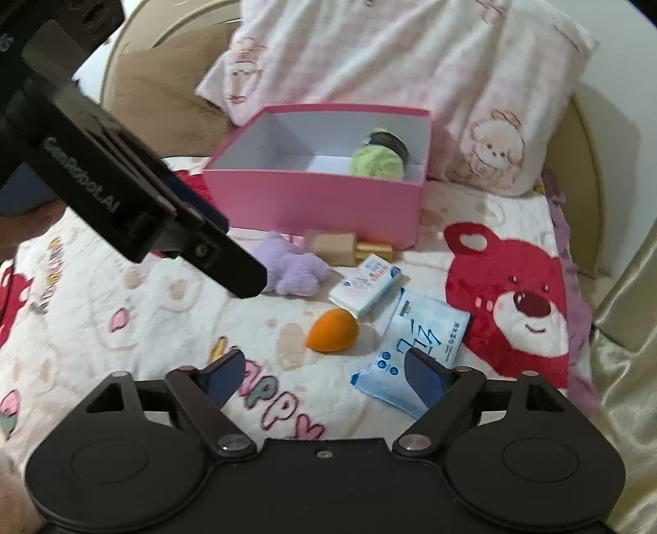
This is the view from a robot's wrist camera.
**Where in the image do you see the open pink box, and how far from the camera (in centimetres)?**
x=312, y=197, 34.5 cm

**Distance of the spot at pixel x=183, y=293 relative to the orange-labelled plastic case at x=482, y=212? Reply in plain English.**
I don't see any orange-labelled plastic case in this image.

**At which pixel can you see the orange egg-shaped sponge, and how far away, in centimetres?**
x=333, y=331, 28.1 cm

**ok so the spot at pixel x=104, y=393 and the spot at pixel x=450, y=326, which one is further away from the camera in this shot
Reply in plain English.**
It's the spot at pixel x=450, y=326.

